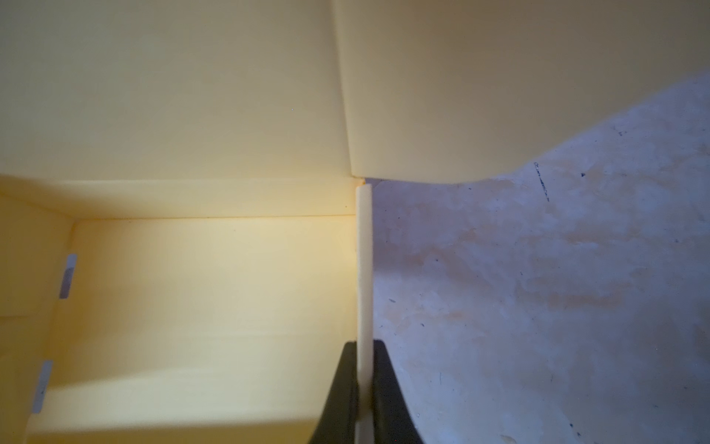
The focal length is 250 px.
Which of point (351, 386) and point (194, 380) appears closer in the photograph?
point (351, 386)

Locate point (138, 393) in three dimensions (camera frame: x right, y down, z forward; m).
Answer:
(-0.118, 0.087, 0.133)

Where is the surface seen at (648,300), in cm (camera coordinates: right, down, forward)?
(22.5, 5.9, 19.1)

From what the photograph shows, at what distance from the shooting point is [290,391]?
0.126 meters

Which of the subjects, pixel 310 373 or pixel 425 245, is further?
pixel 425 245

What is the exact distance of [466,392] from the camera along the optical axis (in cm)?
20.2

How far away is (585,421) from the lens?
0.176 m

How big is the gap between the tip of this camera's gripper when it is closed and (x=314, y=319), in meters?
0.047

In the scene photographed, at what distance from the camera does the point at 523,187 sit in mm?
252

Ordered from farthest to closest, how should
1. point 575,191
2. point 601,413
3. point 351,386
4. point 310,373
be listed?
1. point 575,191
2. point 601,413
3. point 310,373
4. point 351,386

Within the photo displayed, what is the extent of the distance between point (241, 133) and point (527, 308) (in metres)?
0.247

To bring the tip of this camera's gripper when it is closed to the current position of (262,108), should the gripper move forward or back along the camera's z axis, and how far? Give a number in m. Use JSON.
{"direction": "back", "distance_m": 0.041}

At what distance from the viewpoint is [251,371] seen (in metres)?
0.130

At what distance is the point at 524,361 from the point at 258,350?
202 millimetres

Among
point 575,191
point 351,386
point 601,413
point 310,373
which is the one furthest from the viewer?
point 575,191

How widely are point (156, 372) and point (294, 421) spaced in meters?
0.082

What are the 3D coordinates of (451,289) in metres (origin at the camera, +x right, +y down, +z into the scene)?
(0.089, 0.063, 0.235)

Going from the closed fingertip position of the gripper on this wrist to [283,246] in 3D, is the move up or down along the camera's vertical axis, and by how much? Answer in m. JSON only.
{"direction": "up", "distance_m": 0.035}

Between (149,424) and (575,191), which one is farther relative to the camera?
(575,191)

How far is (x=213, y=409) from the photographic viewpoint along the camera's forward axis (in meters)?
0.128

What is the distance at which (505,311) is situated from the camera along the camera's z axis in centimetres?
21.5

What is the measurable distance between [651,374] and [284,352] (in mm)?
254

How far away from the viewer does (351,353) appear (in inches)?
3.38

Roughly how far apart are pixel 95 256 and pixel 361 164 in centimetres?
18.4

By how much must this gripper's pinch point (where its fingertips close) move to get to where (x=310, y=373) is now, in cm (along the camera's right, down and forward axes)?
(-2.5, 2.4, 3.3)

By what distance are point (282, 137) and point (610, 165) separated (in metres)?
0.314

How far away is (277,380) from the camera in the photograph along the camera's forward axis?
127 millimetres
